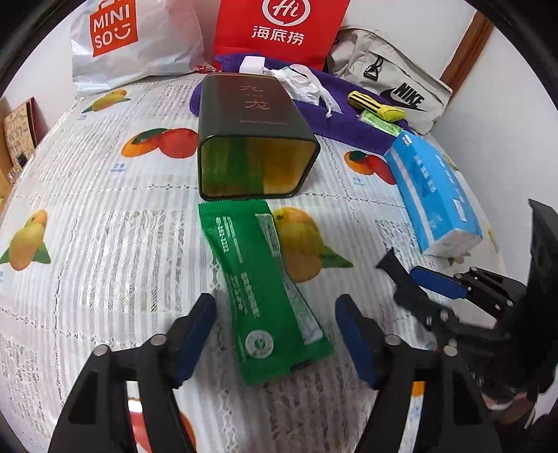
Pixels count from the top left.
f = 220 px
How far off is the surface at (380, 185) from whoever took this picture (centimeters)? approximately 23 centimeters
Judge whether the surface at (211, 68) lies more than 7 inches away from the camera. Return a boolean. true
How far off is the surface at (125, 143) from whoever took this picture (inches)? approximately 7 inches
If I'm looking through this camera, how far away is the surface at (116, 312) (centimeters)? approximately 10 centimeters
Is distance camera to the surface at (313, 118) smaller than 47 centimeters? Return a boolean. true
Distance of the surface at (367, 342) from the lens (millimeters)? approximately 71 millimeters
